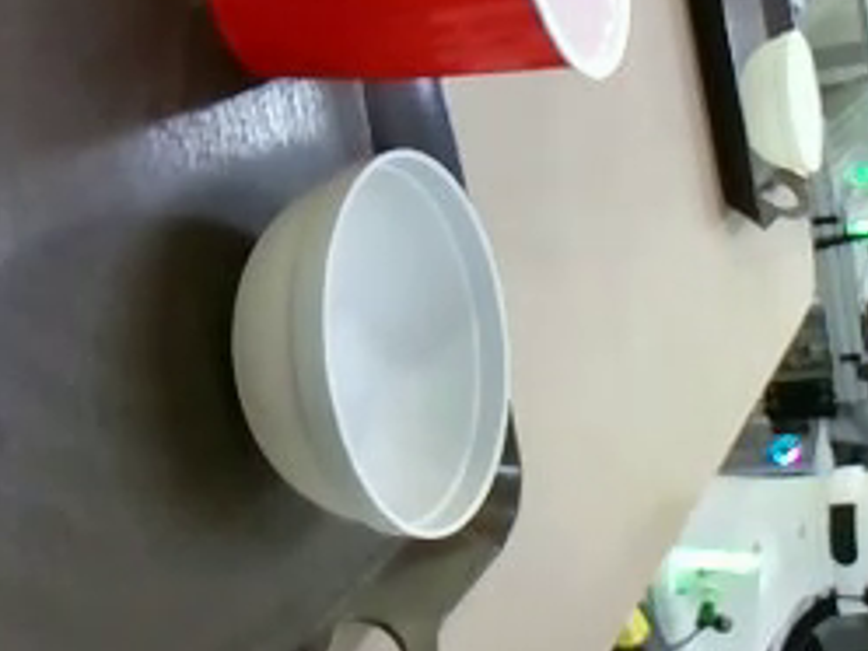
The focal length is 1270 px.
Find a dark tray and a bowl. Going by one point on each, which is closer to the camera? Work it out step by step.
Dark tray: pixel (22, 159), depth ≈ 28.5 cm
Bowl: pixel (782, 106), depth ≈ 98.4 cm
Compare the depths: 28.5 < 98.4
Closer: dark tray
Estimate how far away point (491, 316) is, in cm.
41.5
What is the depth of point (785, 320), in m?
1.167
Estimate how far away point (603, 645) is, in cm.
62.3
